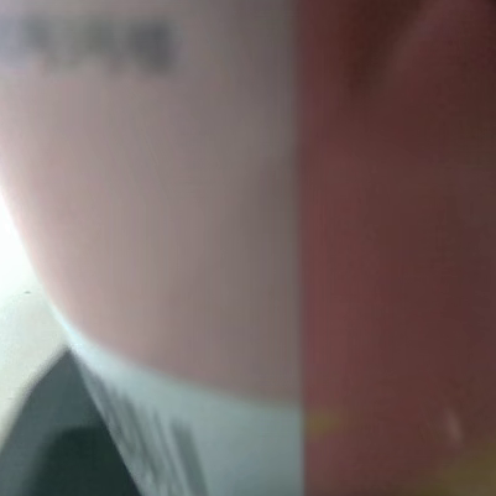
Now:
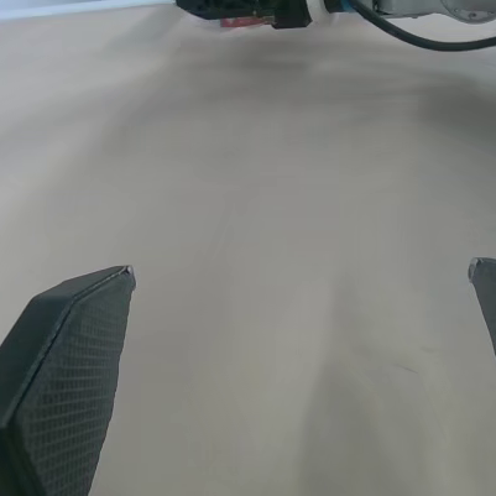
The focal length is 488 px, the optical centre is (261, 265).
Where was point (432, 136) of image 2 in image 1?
out of view
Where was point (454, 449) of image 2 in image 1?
out of view
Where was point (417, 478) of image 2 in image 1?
out of view
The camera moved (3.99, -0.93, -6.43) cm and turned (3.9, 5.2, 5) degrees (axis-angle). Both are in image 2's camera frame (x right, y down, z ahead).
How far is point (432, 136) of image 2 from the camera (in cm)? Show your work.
Match in image 1: out of view, so can't triangulate
Depth by eye ≈ 26.1 cm
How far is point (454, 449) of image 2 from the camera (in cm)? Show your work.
Match in image 1: out of view, so can't triangulate
Depth by eye ≈ 12.8 cm
